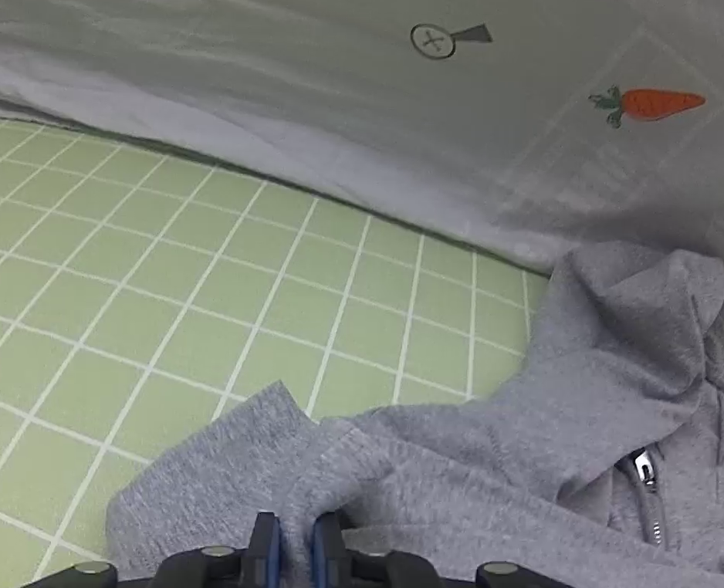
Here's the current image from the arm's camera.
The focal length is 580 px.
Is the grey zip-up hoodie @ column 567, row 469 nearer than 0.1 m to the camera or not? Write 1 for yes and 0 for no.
0

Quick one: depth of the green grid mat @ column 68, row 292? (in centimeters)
27.4 cm

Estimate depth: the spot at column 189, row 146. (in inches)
15.8 in

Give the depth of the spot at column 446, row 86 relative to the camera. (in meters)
0.359 m

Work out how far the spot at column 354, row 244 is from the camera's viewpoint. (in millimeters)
372 mm

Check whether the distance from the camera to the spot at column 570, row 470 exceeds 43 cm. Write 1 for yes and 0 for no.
0

